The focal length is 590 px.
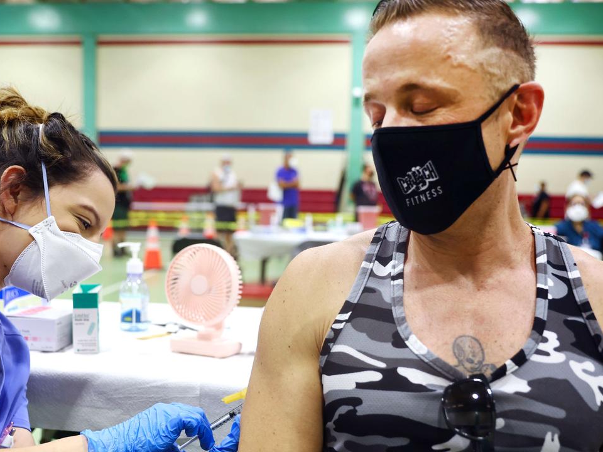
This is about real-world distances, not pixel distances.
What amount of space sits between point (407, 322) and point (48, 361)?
1513 mm

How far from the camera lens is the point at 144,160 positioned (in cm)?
1424

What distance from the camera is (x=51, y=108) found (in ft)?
6.25

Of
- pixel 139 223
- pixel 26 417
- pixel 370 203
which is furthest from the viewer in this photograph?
pixel 139 223

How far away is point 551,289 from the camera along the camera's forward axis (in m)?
1.11

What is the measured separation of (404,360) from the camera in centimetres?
104

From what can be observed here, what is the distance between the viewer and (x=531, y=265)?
118 centimetres

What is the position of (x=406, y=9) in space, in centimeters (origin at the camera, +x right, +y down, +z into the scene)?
(19, -39, 106)

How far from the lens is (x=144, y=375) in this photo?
2.01m

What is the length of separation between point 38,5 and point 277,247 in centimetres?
1045

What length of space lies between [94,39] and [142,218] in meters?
4.39

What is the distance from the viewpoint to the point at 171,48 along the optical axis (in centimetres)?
1387

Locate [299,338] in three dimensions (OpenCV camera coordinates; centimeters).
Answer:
(0, 21, 110)

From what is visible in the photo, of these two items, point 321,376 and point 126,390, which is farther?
point 126,390

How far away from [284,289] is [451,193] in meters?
0.36

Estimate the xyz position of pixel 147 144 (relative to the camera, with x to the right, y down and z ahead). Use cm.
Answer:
(-372, -198, 1413)

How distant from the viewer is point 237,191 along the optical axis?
38.5ft

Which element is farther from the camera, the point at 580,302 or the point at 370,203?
the point at 370,203

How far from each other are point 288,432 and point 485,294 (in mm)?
450

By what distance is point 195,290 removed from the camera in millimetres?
2312

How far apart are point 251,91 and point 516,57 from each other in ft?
43.6

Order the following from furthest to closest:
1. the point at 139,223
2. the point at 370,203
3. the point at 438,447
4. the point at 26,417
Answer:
the point at 139,223 > the point at 370,203 > the point at 26,417 > the point at 438,447
